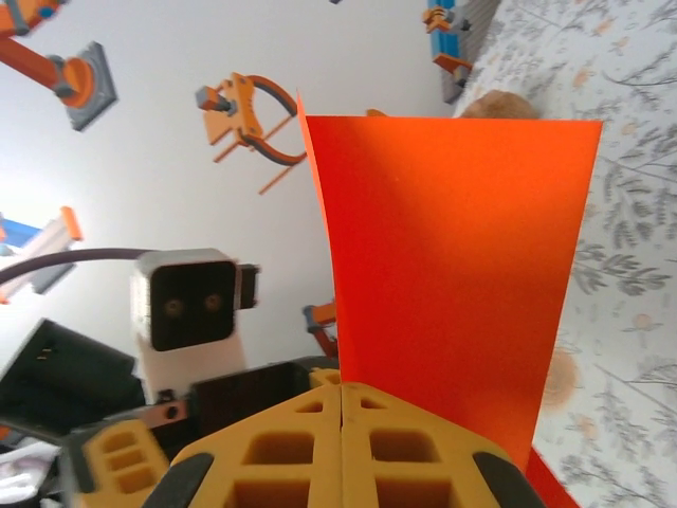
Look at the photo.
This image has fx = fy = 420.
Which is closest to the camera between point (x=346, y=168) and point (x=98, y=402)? Point (x=346, y=168)
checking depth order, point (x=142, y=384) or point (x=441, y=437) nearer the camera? Point (x=441, y=437)
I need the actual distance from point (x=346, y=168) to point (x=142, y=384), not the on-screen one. Approx. 8.8 in
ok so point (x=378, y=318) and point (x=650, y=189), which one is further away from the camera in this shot Point (x=650, y=189)
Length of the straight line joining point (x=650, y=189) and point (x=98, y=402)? Approx. 14.5 in
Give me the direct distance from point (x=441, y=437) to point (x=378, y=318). Approx. 1.5 in
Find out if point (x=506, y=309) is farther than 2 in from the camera Yes
